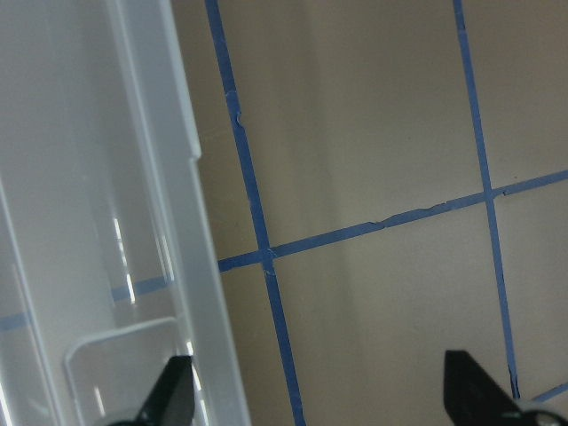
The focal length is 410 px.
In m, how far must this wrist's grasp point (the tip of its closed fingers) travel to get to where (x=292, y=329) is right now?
0.202

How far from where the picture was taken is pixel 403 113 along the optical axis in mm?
377

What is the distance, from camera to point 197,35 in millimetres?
319

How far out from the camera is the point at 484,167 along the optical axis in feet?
1.335

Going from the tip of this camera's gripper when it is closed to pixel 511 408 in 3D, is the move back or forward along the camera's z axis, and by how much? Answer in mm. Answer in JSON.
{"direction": "back", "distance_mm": 51}

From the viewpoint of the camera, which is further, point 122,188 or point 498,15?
point 498,15

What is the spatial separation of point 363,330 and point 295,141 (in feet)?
0.596

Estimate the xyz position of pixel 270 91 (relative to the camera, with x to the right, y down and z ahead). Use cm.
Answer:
(-1.3, -9.9, 33.9)

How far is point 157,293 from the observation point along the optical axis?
0.322 metres

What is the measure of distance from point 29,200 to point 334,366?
0.919 ft

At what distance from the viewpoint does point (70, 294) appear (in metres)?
0.303

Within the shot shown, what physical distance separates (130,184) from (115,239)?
0.141 feet

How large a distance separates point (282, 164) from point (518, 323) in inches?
11.98

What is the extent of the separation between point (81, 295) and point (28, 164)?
0.101m

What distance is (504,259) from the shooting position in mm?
421

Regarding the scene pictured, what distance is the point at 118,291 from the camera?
0.313m

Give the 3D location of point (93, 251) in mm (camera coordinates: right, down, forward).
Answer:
(-143, 29, 306)

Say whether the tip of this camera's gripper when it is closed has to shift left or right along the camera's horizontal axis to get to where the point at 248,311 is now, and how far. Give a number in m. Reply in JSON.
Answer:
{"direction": "left", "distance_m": 0.043}

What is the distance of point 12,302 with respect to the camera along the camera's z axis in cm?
29.2

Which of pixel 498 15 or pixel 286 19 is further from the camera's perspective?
pixel 498 15

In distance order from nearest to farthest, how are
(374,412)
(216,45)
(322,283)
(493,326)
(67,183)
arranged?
(67,183) → (216,45) → (322,283) → (374,412) → (493,326)

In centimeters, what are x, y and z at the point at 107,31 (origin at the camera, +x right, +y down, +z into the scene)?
(-13.0, -13.2, 30.0)

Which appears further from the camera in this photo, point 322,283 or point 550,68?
point 550,68

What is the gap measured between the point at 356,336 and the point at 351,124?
0.626 ft

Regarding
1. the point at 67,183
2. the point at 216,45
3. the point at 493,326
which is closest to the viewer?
the point at 67,183

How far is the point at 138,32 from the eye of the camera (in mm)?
306

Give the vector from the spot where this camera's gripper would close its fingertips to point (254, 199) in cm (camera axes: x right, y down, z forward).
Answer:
(-3.8, -6.9, 18.0)
